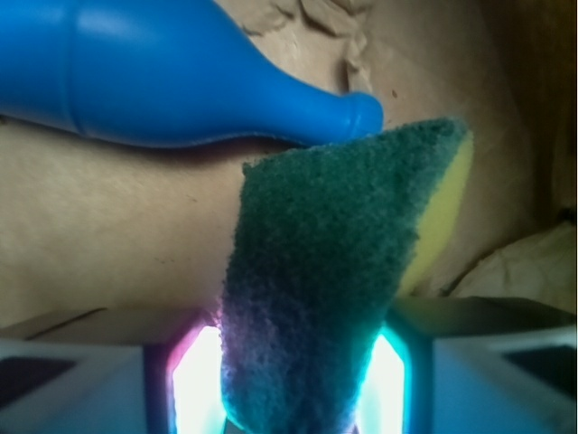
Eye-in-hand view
[request] how far is it pixel [197, 153] to pixel [136, 154]
Answer in centimetres. Format: JSON
[reply] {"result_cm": 1.5}
[request] From this vantage point, how far off is pixel [197, 153] in centimetres? Format: JSON
[reply] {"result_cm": 7.6}
[request] At what distance from the camera does pixel [136, 154] appear in centimetres? Format: JSON
[reply] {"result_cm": 7.3}
